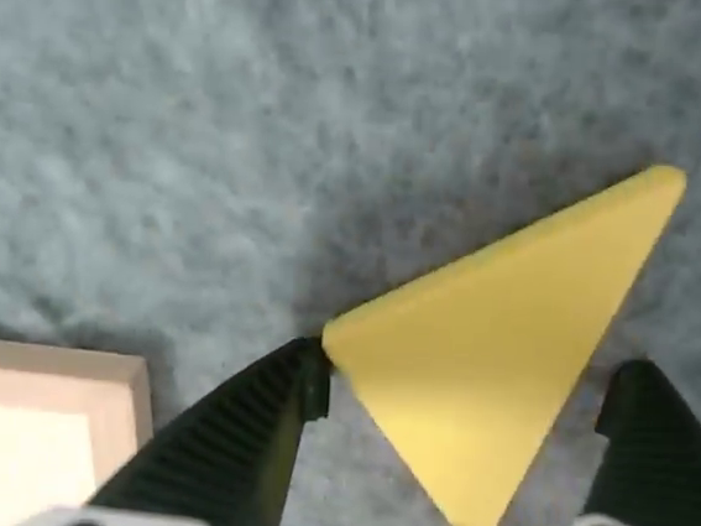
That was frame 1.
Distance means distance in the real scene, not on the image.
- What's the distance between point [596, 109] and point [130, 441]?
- 10.7 centimeters
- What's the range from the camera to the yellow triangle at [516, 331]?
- 10.3 centimeters
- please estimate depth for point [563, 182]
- 9.7 centimeters
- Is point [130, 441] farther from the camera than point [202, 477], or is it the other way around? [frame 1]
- point [130, 441]
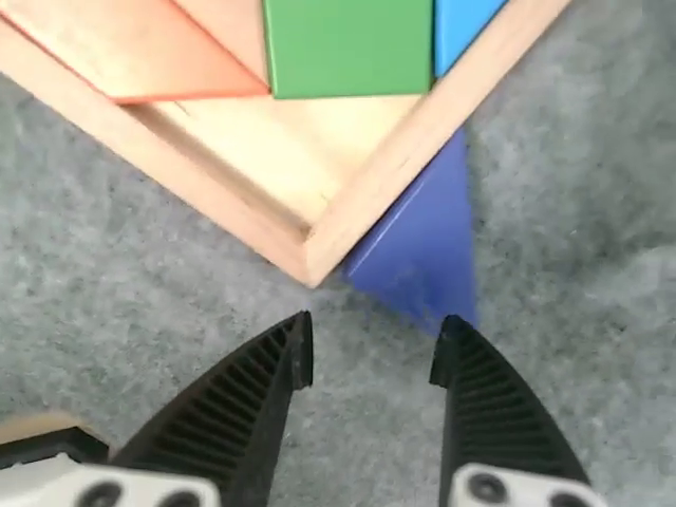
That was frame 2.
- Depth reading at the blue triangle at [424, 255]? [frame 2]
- 12.5 centimeters
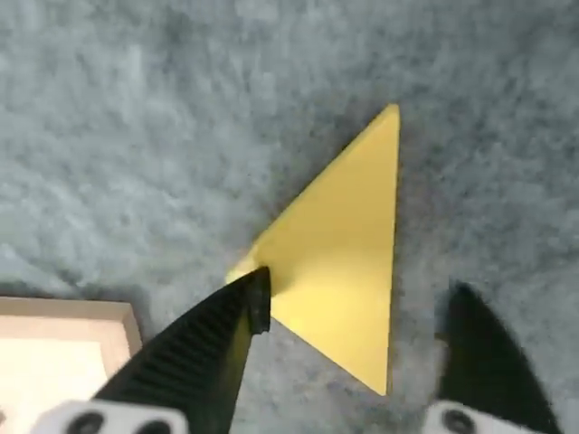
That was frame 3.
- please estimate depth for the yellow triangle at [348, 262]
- 10.9 centimeters
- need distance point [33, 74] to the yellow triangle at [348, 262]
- 9.2 centimeters
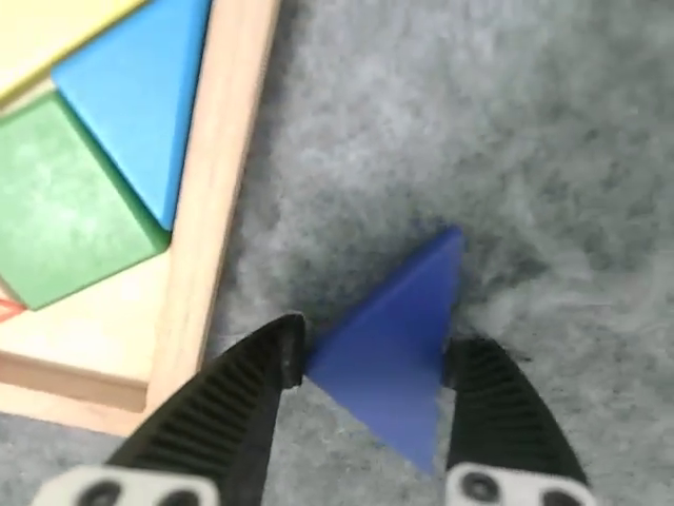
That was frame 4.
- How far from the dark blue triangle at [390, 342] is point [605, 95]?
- 6.8 centimeters
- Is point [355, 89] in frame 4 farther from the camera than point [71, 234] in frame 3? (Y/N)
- N
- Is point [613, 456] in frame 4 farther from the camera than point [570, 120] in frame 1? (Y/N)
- Y
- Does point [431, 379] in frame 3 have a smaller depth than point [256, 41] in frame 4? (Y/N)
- N
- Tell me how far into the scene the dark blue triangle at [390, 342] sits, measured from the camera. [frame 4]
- 11.2 centimeters
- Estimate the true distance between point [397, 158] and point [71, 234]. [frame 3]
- 9.6 centimeters
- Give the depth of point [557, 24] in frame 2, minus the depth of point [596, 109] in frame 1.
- 2.3 centimeters
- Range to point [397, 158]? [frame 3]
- 10.6 centimeters
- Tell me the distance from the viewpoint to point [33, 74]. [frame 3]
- 10.1 centimeters
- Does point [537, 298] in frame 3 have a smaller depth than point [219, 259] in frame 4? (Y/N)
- N
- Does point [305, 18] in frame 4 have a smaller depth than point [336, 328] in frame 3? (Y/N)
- Y
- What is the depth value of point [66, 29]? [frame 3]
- 9.6 centimeters
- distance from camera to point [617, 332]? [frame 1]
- 11.0 centimeters
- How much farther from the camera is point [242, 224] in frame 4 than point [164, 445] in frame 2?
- 2.7 centimeters
